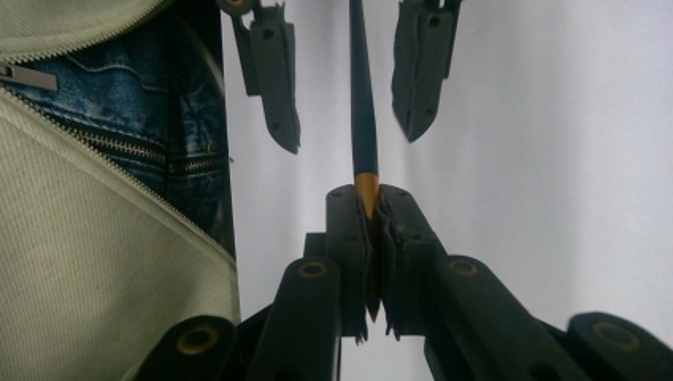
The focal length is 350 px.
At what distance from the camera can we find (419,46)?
0.080m

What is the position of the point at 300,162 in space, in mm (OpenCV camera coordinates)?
(-21, -16, 202)

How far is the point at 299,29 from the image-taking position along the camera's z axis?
0.193 meters

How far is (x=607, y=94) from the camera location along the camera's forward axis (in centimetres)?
18.3

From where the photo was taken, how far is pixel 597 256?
194 millimetres

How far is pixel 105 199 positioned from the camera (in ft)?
0.642

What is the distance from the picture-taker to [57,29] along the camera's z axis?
0.602ft

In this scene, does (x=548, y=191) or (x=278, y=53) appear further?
(x=548, y=191)

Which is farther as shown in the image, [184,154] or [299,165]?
[184,154]

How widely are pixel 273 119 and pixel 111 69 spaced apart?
163 mm

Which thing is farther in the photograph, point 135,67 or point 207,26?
point 207,26

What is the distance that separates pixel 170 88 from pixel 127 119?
2.08 inches

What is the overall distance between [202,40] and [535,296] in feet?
0.981

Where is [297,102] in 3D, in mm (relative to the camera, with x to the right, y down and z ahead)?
(-22, -50, 198)

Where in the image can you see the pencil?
[362,102]

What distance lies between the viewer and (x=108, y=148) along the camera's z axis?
0.197 m

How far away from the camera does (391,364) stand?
213 mm

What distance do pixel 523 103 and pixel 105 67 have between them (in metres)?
0.241
